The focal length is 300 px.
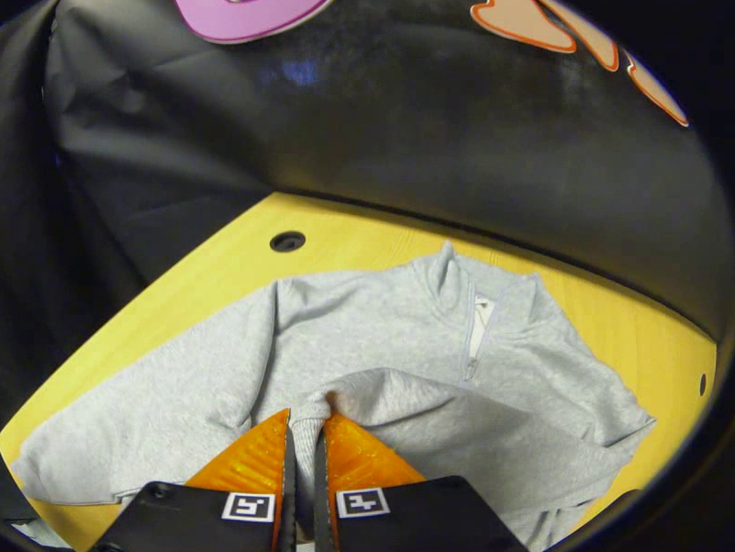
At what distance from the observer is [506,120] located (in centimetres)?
26.4

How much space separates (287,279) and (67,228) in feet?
2.20

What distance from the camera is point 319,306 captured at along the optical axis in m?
0.32

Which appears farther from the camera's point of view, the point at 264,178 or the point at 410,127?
the point at 264,178

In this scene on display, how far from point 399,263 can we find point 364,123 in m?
0.21

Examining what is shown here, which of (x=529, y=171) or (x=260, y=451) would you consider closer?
(x=260, y=451)

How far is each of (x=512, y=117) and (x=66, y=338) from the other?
113.6 cm

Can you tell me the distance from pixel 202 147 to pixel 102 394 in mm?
461

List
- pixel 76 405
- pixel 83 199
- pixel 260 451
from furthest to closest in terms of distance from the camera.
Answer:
pixel 83 199 > pixel 76 405 > pixel 260 451

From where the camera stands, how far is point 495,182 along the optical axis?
0.33 meters

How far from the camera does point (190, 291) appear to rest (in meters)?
0.35

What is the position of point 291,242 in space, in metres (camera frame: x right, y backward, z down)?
(-0.113, -0.430, -0.057)

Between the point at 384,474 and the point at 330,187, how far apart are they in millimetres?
438

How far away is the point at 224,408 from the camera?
0.20 m

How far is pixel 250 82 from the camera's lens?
30.1cm

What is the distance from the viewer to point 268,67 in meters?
0.28

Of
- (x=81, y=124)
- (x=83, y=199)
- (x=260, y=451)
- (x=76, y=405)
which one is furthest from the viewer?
(x=83, y=199)

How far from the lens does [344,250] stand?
0.41 m

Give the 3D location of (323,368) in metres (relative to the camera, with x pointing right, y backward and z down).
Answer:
(-0.038, -0.262, 0.099)

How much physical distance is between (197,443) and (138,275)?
26.46 inches

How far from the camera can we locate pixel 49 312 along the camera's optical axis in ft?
1.47

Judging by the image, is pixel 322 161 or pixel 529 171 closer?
pixel 529 171

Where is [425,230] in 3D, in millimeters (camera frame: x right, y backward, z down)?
(91, -444, -77)
